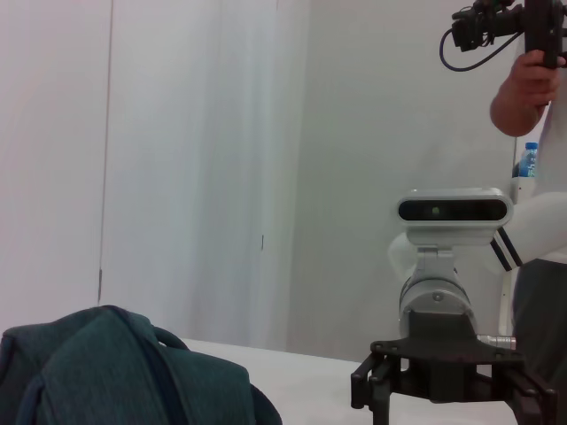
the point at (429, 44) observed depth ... 1.75 meters.
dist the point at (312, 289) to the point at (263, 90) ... 0.73 meters.
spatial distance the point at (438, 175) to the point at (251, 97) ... 0.77 meters.
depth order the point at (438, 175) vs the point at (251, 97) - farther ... The point at (438, 175).
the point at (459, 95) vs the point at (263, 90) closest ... The point at (263, 90).
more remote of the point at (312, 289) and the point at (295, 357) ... The point at (312, 289).
